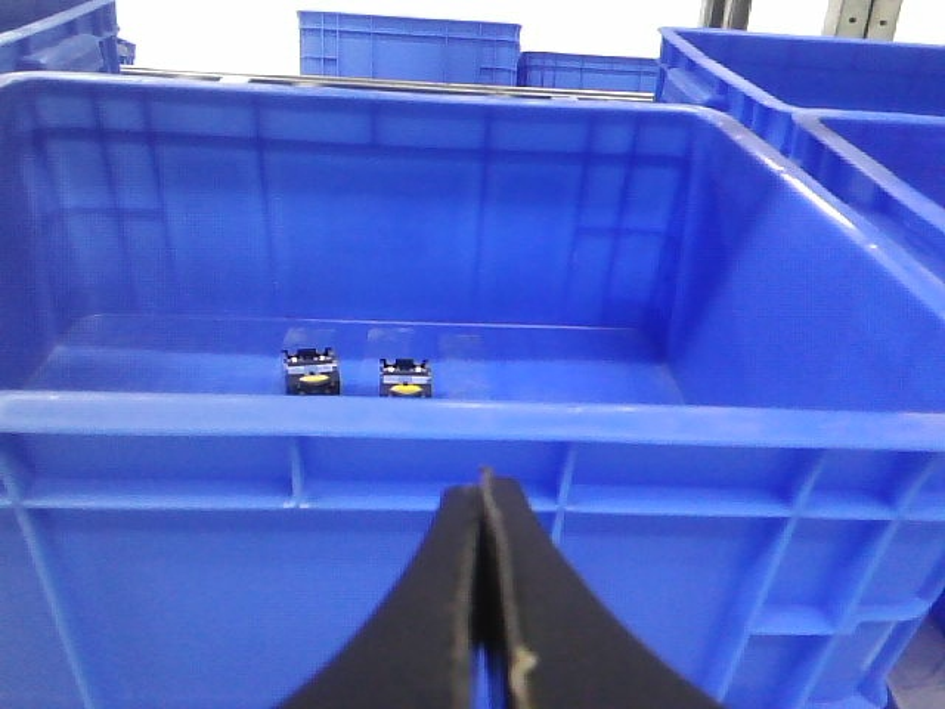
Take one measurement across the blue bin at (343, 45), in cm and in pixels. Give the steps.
Physical span ≈ 41.2 cm
Edges: (301, 42), (516, 55)
Span in the image = √((516 − 301)² + (55 − 42)²) = 215 px
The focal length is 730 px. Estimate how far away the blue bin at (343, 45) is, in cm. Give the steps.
Distance = focal length × physical span ÷ span in the image = 730 × 41.2 ÷ 215 = 139.9 cm
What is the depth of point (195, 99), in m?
0.429
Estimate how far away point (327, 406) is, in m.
0.178
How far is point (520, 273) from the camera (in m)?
0.500
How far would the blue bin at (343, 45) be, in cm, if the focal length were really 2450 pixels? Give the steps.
Distance = focal length × physical span ÷ span in the image = 2450 × 41.2 ÷ 215 = 469.5 cm
